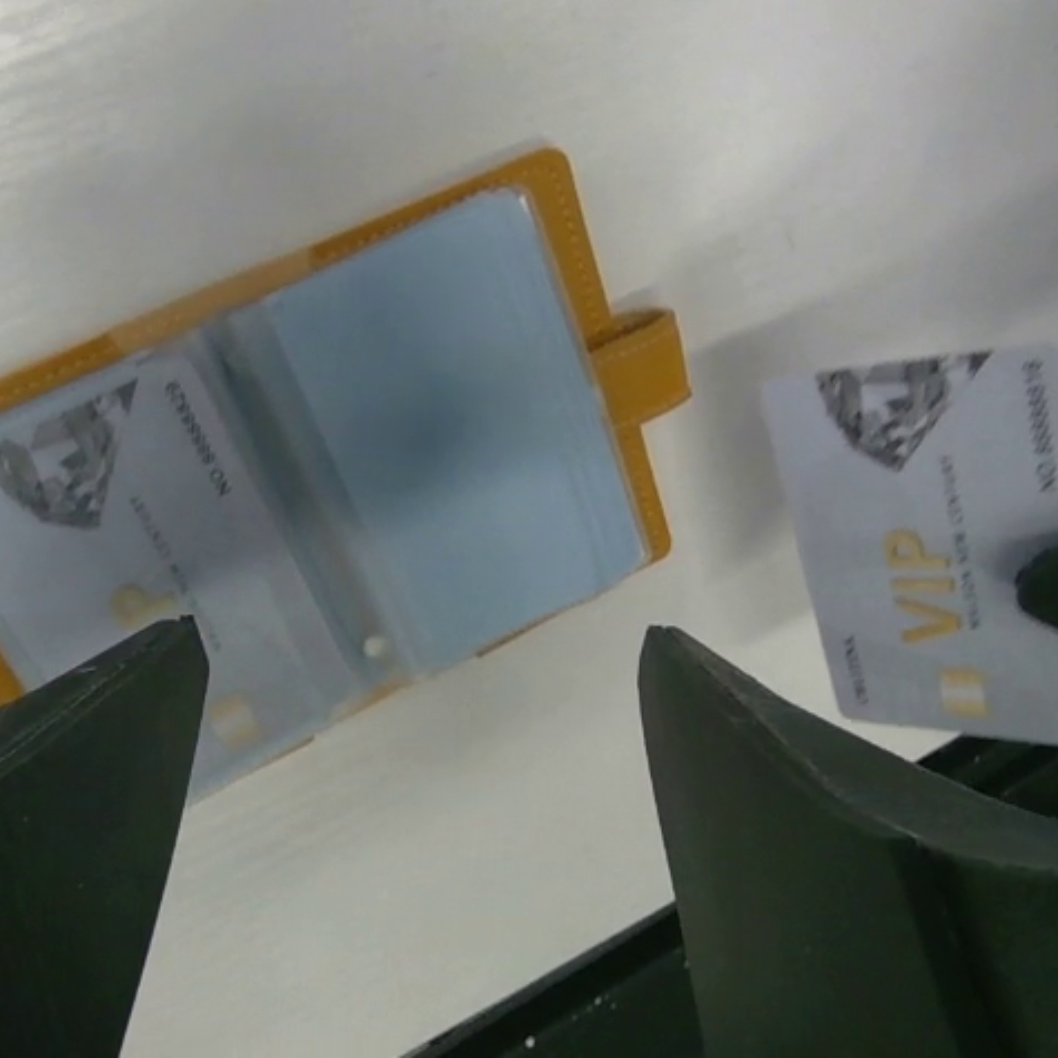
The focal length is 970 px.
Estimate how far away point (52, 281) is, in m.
0.18
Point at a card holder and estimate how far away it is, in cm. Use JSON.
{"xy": [326, 462], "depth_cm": 19.9}
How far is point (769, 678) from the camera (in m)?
0.28
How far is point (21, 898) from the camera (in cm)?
8.8
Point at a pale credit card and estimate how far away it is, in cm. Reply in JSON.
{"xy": [923, 444], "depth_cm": 17.7}
